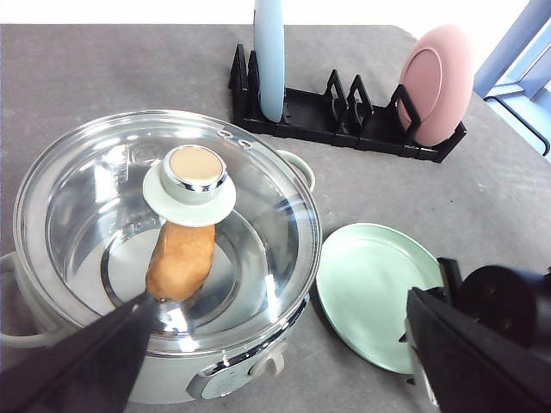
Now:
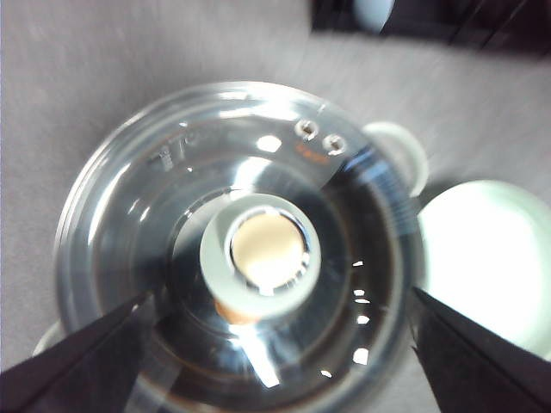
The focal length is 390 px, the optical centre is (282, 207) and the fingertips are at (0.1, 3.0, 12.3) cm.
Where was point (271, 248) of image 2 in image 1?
[198, 164]
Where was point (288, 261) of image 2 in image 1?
[211, 172]
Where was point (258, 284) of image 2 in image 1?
[190, 182]
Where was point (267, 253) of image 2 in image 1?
[195, 167]
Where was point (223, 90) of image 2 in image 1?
[163, 110]
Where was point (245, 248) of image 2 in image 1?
[179, 163]
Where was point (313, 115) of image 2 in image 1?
[229, 127]
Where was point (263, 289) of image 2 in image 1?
[194, 185]
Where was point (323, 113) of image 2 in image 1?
[235, 127]
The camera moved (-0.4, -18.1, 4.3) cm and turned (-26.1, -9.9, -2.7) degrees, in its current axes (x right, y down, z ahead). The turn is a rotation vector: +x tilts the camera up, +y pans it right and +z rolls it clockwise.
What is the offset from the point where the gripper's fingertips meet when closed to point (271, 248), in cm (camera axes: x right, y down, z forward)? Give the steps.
Same point in image 1: (198, 164)
Lens distortion: small
Without the rotation = (198, 164) rotated by (26.1, 9.9, 2.7) degrees = (266, -40)
Disparity in y = -40 - 248 = -288 px
Pixels from centre = -40 - 207 = -247 px
Depth = (focal length * move down - pixels from centre * move ahead) / disparity = (390 * (-18.1) - (-247) * 4.3) / (-288) = (-7059 - (-1062.1)) / (-288) = -5996.9 / (-288) = 20.8 cm
Right of the camera = (x - centre x) * depth / focal length = (271 - 282) * 20.8 / 390 = -0.6 cm
Down from the camera = (y - centre y) * depth / focal length = (248 - 207) * 20.8 / 390 = 2.2 cm
Offset = (right, down, depth) - fingertips = (-0.6, 2.2, 20.8) - (0.1, 3.0, 12.3) = (-0.7, -0.8, 8.5) cm
Between the fingers? no
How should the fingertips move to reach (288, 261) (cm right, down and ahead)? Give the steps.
Same point in image 1: (211, 172)
Lens distortion: small
Without the rotation = (211, 172) rotated by (26.1, 9.9, 2.7) degrees = (281, -30)
Disparity in y = -30 - 261 = -291 px
Pixels from centre = -30 - 207 = -237 px
Depth = (focal length * move down - pixels from centre * move ahead) / disparity = (390 * (-18.1) - (-237) * 4.3) / (-291) = (-7059 - (-1019.1)) / (-291) = -6039.9 / (-291) = 20.8 cm
Right of the camera = (x - centre x) * depth / focal length = (288 - 282) * 20.8 / 390 = 0.3 cm
Down from the camera = (y - centre y) * depth / focal length = (261 - 207) * 20.8 / 390 = 2.9 cm
Offset = (right, down, depth) - fingertips = (0.3, 2.9, 20.8) - (0.1, 3.0, 12.3) = (0.2, -0.1, 8.5) cm
Between the fingers? no
